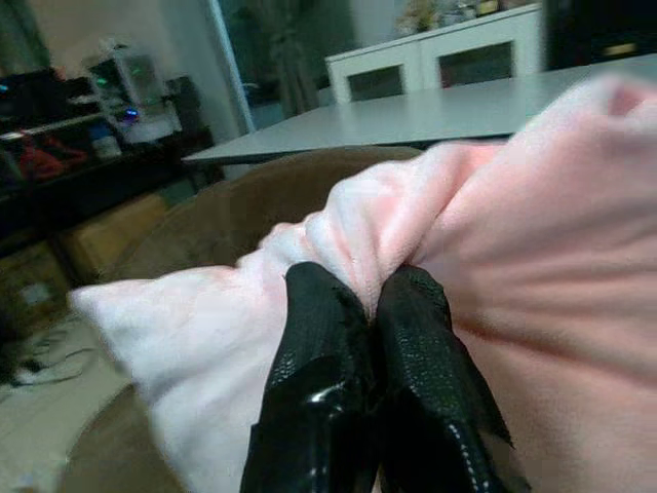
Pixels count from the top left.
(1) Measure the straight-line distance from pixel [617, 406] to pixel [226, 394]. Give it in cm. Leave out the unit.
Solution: 9.4
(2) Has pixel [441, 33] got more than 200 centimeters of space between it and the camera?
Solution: nope
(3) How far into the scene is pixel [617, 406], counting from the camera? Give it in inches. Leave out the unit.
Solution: 3.5
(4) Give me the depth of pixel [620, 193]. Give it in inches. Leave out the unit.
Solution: 3.6
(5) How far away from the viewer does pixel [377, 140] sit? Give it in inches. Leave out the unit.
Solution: 33.0
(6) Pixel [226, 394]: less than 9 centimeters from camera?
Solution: nope
